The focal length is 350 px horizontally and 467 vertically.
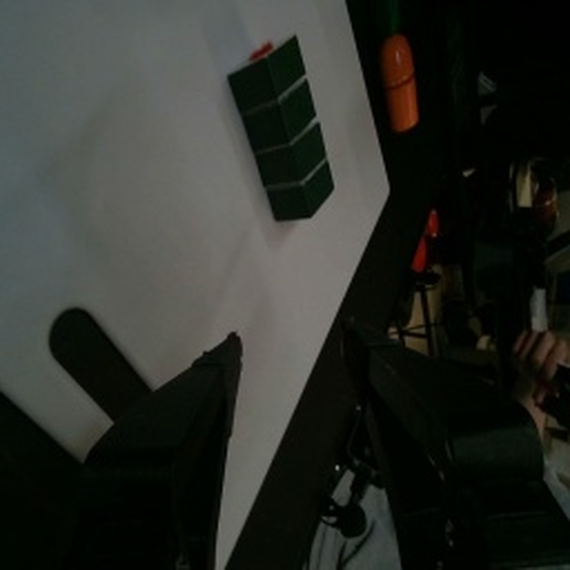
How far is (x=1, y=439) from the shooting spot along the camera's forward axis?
0.15m

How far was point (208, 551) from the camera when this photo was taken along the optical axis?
9.8cm

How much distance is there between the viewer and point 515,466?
0.07 m

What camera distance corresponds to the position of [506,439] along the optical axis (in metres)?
0.07

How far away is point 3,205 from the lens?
5.49 inches

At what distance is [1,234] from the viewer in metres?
0.14

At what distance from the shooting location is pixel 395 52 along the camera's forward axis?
1.131 feet

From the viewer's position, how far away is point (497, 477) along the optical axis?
7.1cm

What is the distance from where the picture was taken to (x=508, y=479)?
72mm

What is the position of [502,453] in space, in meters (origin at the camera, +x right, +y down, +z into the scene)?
(0.045, 0.026, 0.071)
